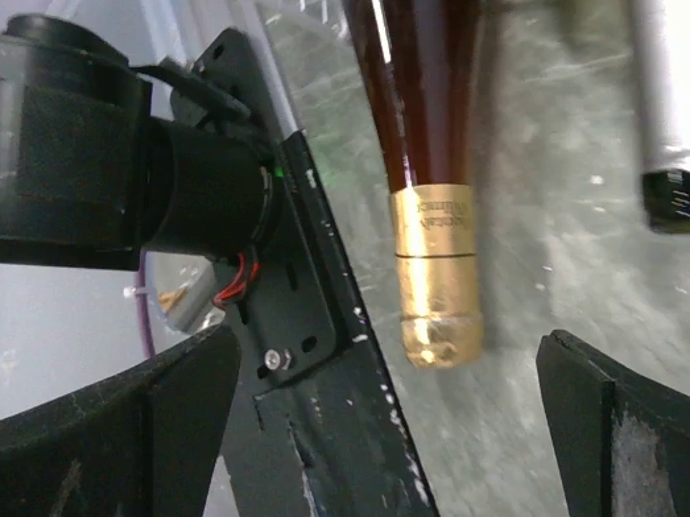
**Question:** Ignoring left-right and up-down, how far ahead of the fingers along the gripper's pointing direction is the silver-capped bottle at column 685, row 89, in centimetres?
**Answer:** 4.5 centimetres forward.

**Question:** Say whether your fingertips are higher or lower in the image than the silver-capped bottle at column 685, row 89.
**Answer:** The fingertips are lower in the image.

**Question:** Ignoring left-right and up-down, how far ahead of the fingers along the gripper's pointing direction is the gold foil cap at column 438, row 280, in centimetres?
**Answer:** 4.2 centimetres forward.

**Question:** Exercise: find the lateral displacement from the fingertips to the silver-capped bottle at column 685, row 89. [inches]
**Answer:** It's 2.9 inches right.

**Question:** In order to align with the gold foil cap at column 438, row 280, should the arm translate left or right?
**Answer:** The gold foil cap at column 438, row 280? right.

